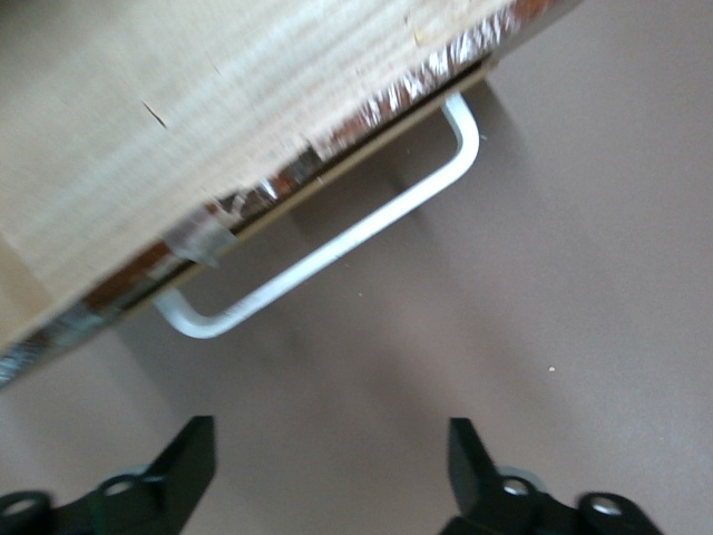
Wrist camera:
Operator: Is the white handle left or right of the gripper, and by how much (centimeters)?
Robot: 6.6 cm left
Operator: In the end effector frame, what up/down move lines me up with the white handle (centimeters)?
Robot: 3.4 cm up
